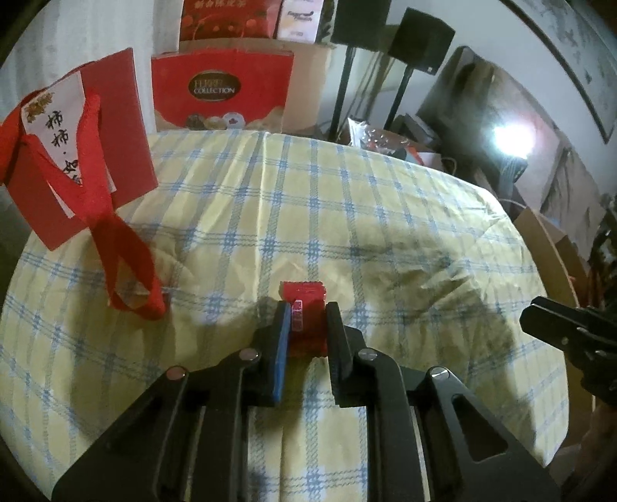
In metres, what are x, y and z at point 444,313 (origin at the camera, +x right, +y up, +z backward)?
(0.099, -0.047, -0.146)

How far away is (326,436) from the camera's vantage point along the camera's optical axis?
0.089m

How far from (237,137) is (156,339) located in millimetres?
206

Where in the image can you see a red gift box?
(77, 154)

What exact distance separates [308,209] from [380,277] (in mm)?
73

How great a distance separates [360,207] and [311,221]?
0.161 feet

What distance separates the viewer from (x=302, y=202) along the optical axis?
0.598ft

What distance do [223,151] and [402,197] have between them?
0.590ft

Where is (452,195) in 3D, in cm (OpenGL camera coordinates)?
(18.0, 6.5, -24.9)

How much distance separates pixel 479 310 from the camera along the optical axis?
0.153 metres

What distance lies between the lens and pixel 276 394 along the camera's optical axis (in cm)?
6.4

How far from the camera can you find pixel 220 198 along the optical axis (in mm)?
169

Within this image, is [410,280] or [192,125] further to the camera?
[192,125]

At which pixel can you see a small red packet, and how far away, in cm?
(304, 304), 12.4 cm

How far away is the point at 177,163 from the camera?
0.187 metres

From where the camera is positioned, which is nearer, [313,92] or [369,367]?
[369,367]

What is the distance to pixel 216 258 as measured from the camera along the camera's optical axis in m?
0.139

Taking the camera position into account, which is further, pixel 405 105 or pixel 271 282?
pixel 405 105

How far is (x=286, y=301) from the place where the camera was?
0.414 ft
